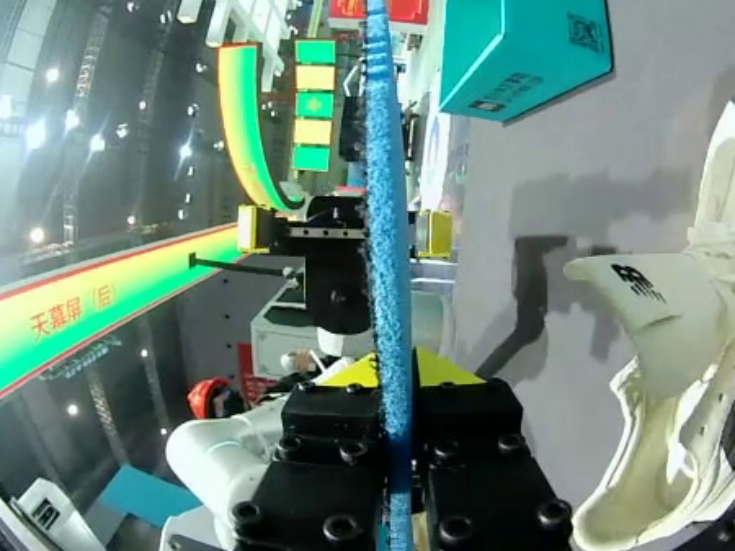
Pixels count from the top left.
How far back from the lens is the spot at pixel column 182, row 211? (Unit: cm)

Approx. 652.6 centimetres

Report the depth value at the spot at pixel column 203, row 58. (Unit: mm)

Approx. 5716 millimetres

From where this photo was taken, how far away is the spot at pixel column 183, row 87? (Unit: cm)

Approx. 553.6 centimetres

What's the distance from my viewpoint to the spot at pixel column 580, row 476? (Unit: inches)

Approx. 11.6 inches

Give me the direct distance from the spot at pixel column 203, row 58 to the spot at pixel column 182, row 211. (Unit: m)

Approx. 3.318 metres

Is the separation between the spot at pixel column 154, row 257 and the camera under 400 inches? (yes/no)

Yes

